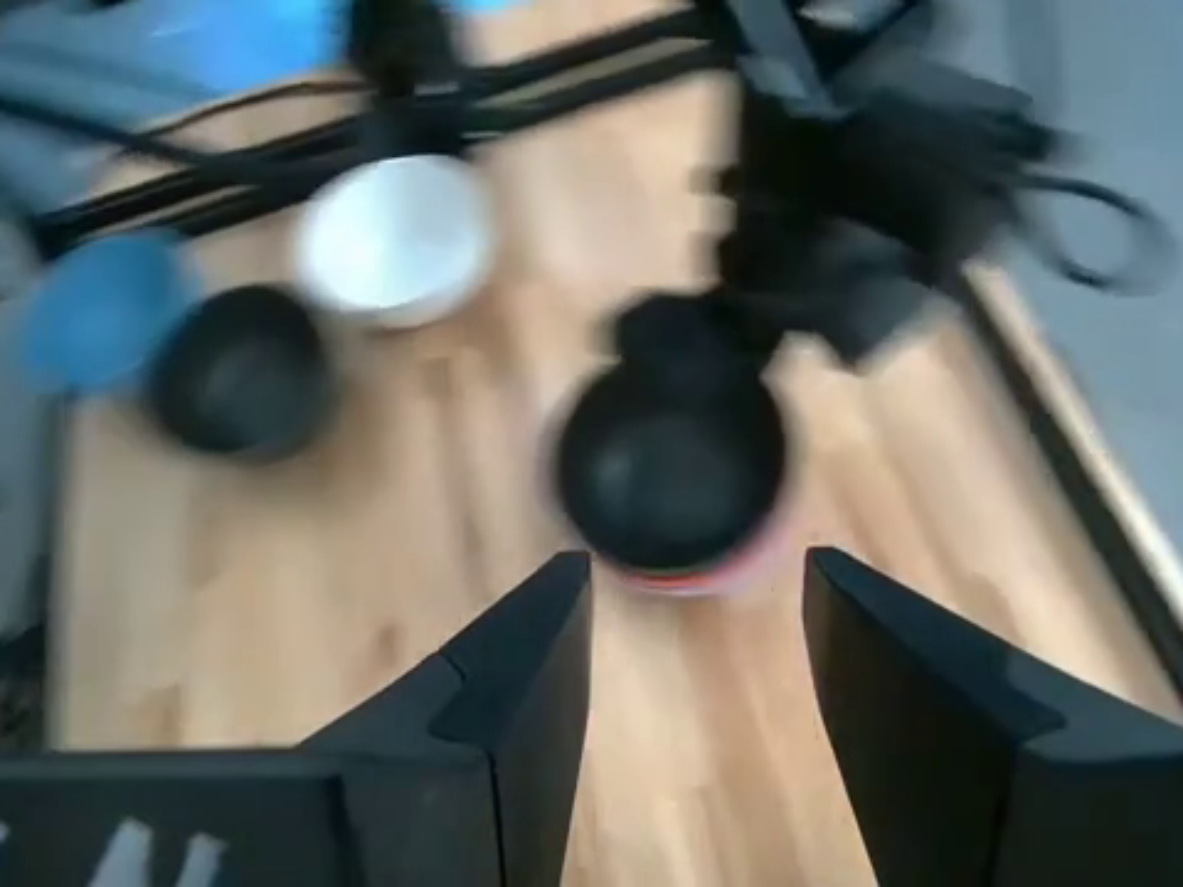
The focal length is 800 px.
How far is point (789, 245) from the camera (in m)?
0.382
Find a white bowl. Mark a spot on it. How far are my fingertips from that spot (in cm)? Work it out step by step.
Where the fingertips would meet: at (706, 580), depth ≈ 10.9 cm
White bowl: at (395, 250), depth ≈ 68.4 cm
Forward = object depth − fingertip depth = 68.4 − 10.9 = 57.5 cm
Right of the fingertips ≈ -21.1 cm
Down from the fingertips ≈ -18.5 cm
Distance = √(forward² + right² + down²) = √(57.5² + (-21.1)² + (-18.5)²) = 64.0 cm
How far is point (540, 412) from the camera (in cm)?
62.9
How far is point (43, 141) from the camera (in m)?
0.764
